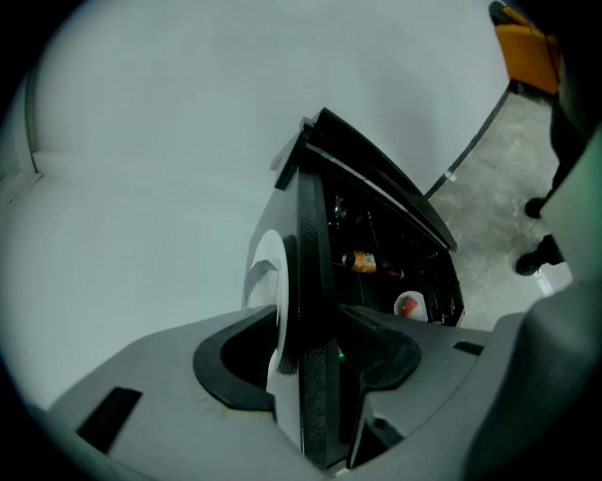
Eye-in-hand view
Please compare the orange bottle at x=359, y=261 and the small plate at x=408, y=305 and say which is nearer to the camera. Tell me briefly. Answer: The nearer one is the orange bottle.
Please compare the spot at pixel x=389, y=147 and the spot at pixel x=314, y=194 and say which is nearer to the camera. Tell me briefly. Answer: The nearer one is the spot at pixel x=314, y=194.
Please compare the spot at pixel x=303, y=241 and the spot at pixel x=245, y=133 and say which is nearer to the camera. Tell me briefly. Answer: The nearer one is the spot at pixel x=303, y=241.
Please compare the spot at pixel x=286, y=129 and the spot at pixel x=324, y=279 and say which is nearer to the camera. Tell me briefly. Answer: The nearer one is the spot at pixel x=324, y=279.
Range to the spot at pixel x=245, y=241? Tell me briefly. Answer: 20.4 in or so.
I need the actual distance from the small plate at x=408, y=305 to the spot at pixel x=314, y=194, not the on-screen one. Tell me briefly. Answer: My estimate is 21.9 in.
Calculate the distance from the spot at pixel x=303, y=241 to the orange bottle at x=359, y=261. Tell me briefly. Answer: That's roughly 12.1 in.
